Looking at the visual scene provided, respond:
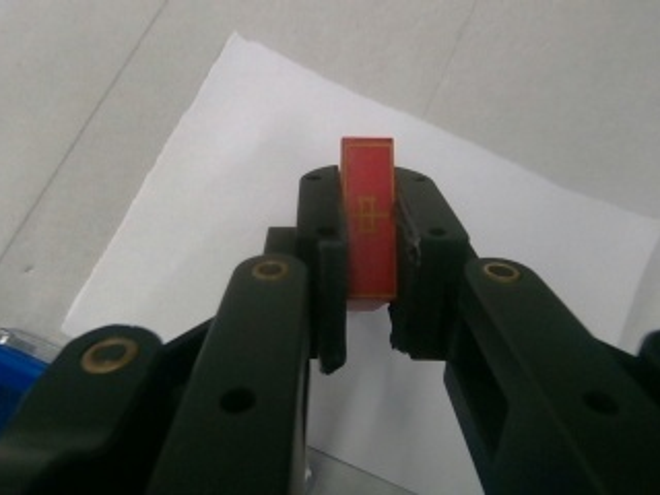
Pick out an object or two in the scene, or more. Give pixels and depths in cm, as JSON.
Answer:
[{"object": "paper", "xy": [234, 176], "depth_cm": 13.3}]

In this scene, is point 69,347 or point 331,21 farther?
point 331,21

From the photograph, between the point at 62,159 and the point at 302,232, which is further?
the point at 62,159

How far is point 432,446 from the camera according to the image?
0.123 m

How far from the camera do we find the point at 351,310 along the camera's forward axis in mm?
121

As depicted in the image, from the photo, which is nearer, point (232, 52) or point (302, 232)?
point (302, 232)

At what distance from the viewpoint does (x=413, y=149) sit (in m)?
0.139

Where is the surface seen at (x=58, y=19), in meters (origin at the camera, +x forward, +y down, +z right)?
(0.139, -0.072, -0.085)

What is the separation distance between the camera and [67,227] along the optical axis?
127 millimetres

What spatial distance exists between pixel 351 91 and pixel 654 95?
0.104m

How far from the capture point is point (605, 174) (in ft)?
0.471

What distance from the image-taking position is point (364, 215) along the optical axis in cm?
10.4

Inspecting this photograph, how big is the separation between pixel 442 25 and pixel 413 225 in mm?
95

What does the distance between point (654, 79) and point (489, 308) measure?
137 millimetres

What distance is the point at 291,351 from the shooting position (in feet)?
0.202

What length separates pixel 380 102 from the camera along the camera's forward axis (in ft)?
0.465

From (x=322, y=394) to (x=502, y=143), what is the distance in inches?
3.75

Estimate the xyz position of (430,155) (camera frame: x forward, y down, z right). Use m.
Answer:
(0.139, -0.029, 0.031)
